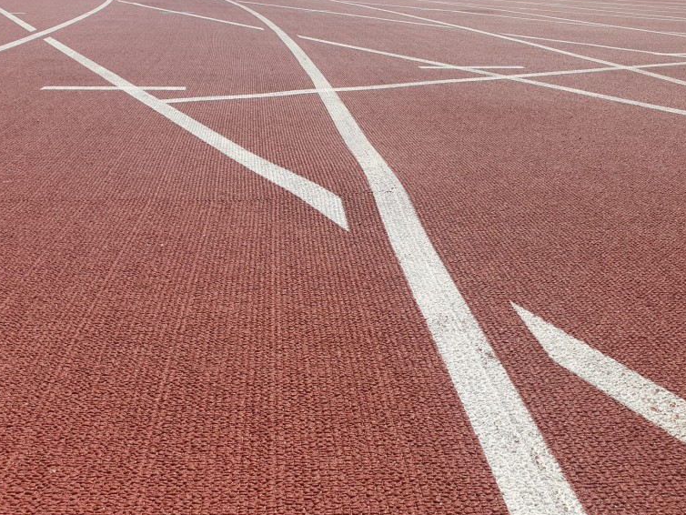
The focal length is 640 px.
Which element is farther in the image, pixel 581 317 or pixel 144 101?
pixel 144 101

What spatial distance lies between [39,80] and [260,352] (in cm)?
544

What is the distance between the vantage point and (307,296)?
2.58 meters

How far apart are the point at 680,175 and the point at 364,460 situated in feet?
10.4

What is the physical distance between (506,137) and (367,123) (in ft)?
3.58

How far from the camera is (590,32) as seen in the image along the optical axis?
10.8 meters

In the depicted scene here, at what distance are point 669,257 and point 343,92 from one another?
3.94 meters

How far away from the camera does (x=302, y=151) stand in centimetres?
433

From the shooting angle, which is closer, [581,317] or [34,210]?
[581,317]

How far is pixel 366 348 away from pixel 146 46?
7.75 metres

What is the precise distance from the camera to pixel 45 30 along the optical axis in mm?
10120

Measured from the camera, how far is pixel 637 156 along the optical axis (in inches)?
169

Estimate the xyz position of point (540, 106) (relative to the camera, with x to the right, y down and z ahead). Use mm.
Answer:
(1751, -1334, 5663)

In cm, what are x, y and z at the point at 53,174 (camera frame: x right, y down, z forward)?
(-174, -50, 381)

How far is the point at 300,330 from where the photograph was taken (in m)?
2.34

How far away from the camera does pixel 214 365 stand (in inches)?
83.9

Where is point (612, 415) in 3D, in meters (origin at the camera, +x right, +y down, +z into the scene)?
(0.80, 0.47, 1.93)

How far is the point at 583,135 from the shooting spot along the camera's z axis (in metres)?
4.80

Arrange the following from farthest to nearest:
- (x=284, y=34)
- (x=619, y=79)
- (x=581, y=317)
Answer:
(x=284, y=34)
(x=619, y=79)
(x=581, y=317)

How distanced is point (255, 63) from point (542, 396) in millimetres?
6462

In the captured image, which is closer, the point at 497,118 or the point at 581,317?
the point at 581,317

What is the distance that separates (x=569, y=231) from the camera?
3173mm

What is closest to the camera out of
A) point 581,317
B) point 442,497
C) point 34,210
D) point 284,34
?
point 442,497
